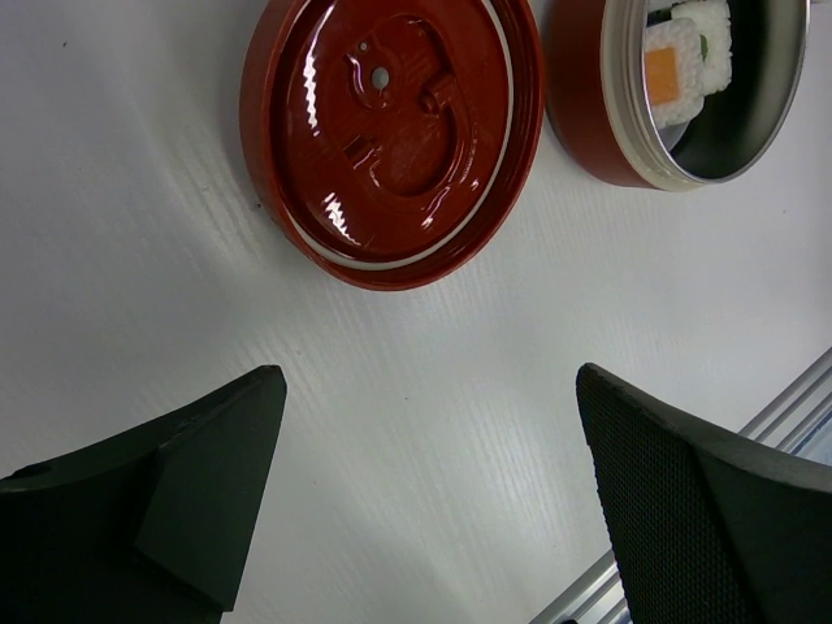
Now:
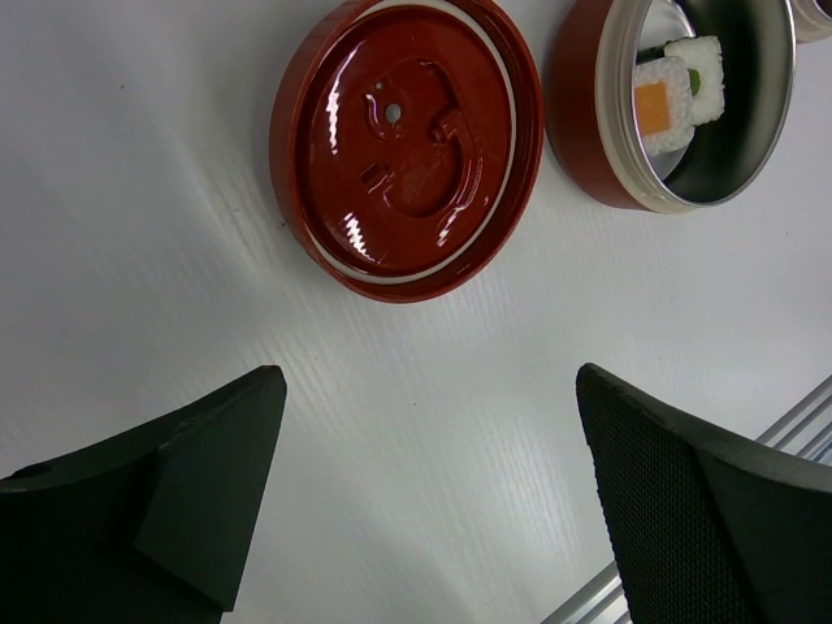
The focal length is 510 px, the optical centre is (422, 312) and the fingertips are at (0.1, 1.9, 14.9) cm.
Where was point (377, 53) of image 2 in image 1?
[360, 8]
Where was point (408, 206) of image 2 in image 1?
[397, 184]
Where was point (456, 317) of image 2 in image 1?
[449, 305]
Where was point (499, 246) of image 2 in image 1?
[496, 227]
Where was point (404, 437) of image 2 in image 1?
[395, 433]
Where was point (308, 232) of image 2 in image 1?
[287, 213]
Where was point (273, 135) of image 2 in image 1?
[244, 102]
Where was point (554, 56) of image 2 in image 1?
[555, 17]
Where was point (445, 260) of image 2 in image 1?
[437, 243]
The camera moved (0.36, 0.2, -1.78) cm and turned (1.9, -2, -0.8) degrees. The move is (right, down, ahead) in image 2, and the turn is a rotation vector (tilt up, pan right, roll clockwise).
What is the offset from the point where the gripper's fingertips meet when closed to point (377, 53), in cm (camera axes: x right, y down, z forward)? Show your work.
Match in image 1: (360, 8)
Lens distortion: small
With the camera's turn undone = (360, 8) rotated by (-1.9, 2, 0.8) degrees = (383, 31)
Parallax in y = 31 − 53 = -22 px
Pixels from centre = 31 − 312 = -281 px
Depth = (focal length × move down − pixels from centre × move ahead) / parallax = (510 × 0.2 − (-281) × (-1.78)) / (-22) = (102 − 500.18) / (-22) = -398.18 / (-22) = 18.1 cm
Right of the camera = (x − centre x) × depth / focal length = (377 − 422) × 18.1 / 510 = -1.6 cm
Down from the camera = (y − centre y) × depth / focal length = (53 − 312) × 18.1 / 510 = -9.2 cm
From the fingertips = (right, down, depth) − fingertips = (-1.6, -9.2, 18.1) − (0.1, 1.9, 14.9) = (-1.7, -11.1, 3.2) cm
Between the fingers? no
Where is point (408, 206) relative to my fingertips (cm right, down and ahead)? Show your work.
Match in image 1: (397, 184)
Lens distortion: small, but the point shifts too little to triangulate reliably
Depth by eye ≈ 20.5 cm
Right of the camera = (x − centre x) × depth / focal length = (408 − 422) × 20.5 / 510 = -0.6 cm
Down from the camera = (y − centre y) × depth / focal length = (206 − 312) × 20.5 / 510 = -4.3 cm
From the fingertips = (right, down, depth) − fingertips = (-0.6, -4.3, 20.5) − (0.1, 1.9, 14.9) = (-0.7, -6.2, 5.6) cm
Between the fingers? no
